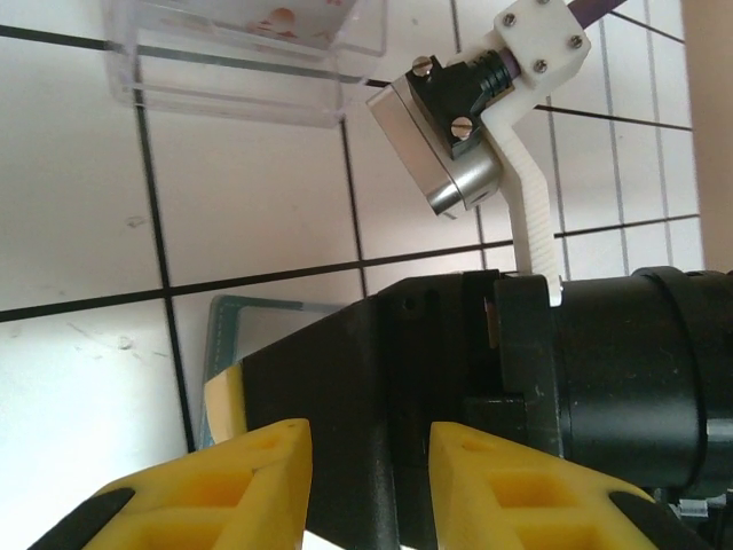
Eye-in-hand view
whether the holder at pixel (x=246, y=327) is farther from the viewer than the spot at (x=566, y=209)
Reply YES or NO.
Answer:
NO.
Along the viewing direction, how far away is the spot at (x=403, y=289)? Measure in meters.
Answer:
0.105 meters.
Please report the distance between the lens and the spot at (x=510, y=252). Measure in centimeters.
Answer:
32.0 centimeters.
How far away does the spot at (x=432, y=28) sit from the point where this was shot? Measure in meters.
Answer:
0.282 meters.
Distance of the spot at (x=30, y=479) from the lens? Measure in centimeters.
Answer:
15.9 centimeters.
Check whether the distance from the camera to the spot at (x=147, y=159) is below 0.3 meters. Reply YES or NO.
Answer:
YES.
